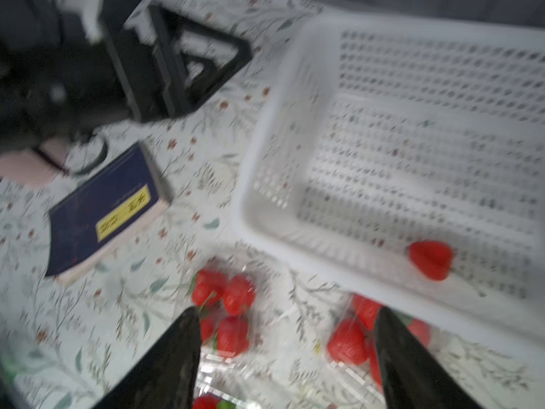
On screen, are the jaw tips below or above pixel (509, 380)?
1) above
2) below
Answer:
1) above
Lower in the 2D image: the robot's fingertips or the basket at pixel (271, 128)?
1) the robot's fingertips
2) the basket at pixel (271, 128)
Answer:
1) the robot's fingertips
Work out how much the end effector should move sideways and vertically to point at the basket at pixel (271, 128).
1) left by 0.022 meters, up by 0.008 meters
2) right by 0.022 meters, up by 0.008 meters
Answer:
1) left by 0.022 meters, up by 0.008 meters
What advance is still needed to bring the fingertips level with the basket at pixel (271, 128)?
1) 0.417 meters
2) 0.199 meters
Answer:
2) 0.199 meters
